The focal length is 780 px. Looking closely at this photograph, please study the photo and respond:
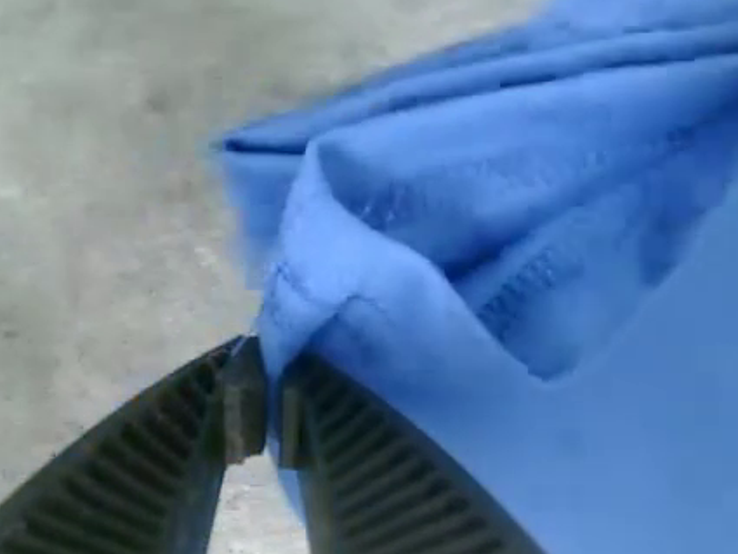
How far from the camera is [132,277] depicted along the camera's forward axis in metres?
0.170

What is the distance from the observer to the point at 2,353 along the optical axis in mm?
177

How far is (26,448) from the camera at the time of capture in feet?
0.626

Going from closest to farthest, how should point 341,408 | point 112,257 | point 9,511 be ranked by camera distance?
1. point 9,511
2. point 341,408
3. point 112,257

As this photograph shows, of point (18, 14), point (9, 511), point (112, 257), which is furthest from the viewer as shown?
point (112, 257)

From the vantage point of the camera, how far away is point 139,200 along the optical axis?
0.160 meters

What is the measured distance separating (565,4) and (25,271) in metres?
0.123

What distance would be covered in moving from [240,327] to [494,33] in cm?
8.4

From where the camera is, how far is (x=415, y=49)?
0.481 feet

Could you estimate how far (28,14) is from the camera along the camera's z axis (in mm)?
140

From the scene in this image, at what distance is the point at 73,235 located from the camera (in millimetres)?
163

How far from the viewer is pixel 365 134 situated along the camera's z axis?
146 mm

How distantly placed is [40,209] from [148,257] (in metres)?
0.024

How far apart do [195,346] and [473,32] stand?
0.092 meters

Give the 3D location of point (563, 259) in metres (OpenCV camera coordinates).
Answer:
(0.039, -0.004, 0.160)

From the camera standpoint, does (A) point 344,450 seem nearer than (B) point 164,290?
Yes

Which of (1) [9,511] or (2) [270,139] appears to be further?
(2) [270,139]

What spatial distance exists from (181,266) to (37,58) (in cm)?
5.2

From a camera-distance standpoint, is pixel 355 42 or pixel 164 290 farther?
pixel 164 290

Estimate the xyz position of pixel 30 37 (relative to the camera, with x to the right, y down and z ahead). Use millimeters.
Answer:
(-64, -45, 142)

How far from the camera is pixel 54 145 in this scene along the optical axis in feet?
0.502

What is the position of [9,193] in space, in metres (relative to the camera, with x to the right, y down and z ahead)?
(-0.074, -0.017, 0.158)

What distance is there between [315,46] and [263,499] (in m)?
0.117
